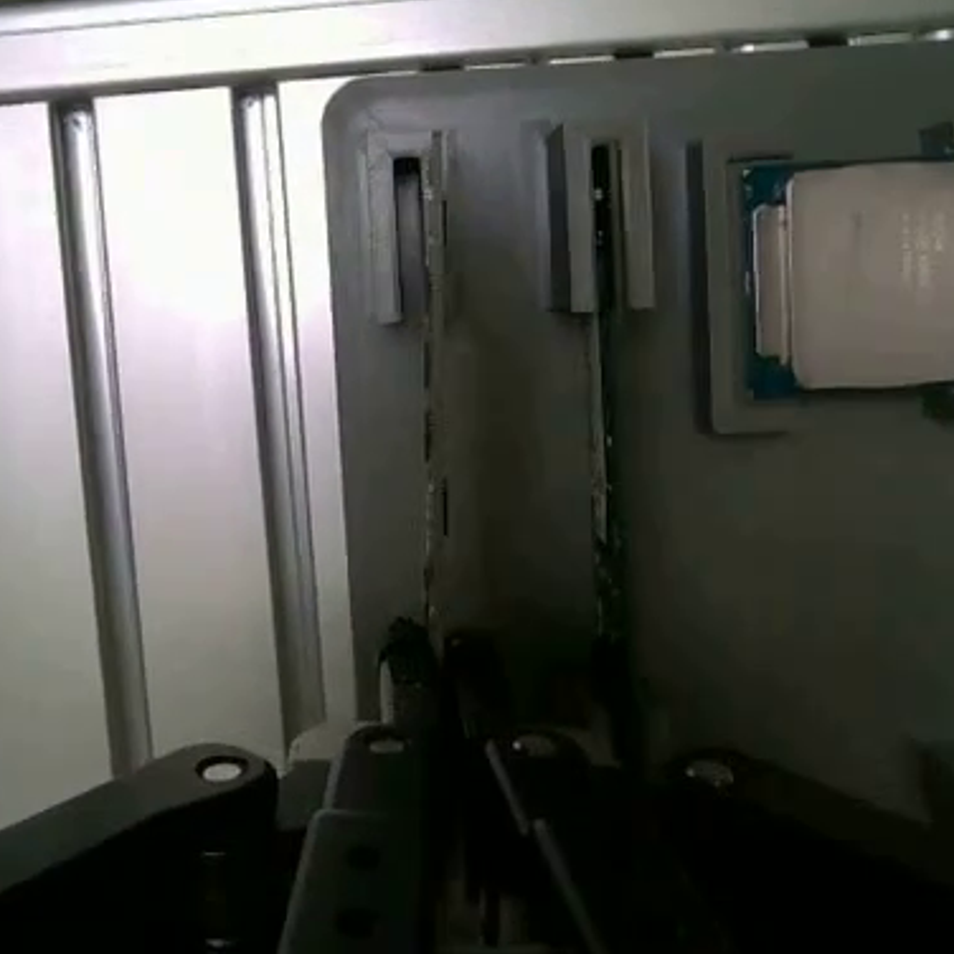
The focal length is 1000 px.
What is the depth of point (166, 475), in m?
0.217
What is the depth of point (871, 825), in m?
0.089
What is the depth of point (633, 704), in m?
0.192
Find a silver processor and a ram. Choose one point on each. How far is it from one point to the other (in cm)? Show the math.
Silver processor: pixel (881, 272), depth ≈ 18.4 cm
Ram: pixel (430, 480), depth ≈ 19.1 cm
Difference across the image ≈ 9.2 cm
Depth difference = 19.1 − 18.4 = 0.7 cm
Straight-line distance = √(difference across the image² + depth difference²) = √(9.2² + 0.7²) = 9.2 cm
